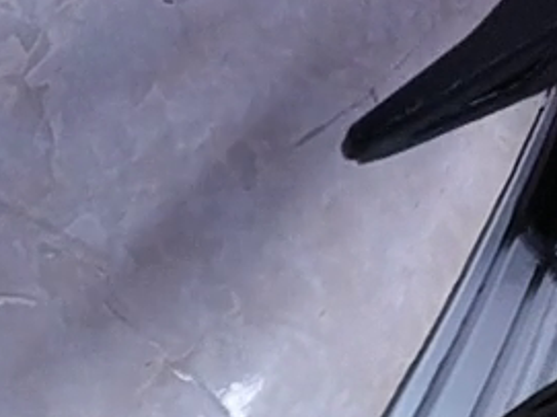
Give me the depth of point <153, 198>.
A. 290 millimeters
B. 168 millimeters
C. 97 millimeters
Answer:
A. 290 millimeters
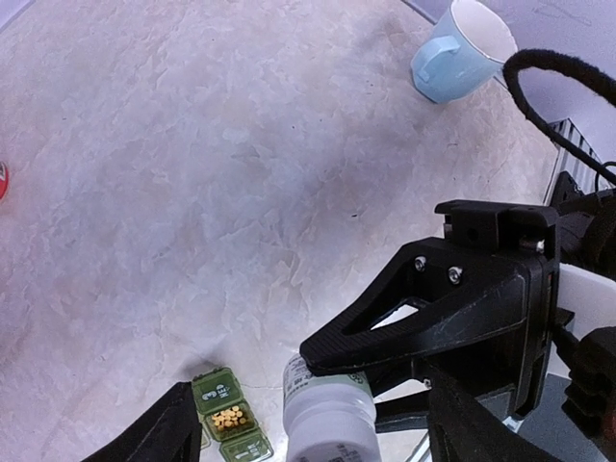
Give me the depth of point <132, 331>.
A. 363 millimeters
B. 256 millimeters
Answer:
B. 256 millimeters
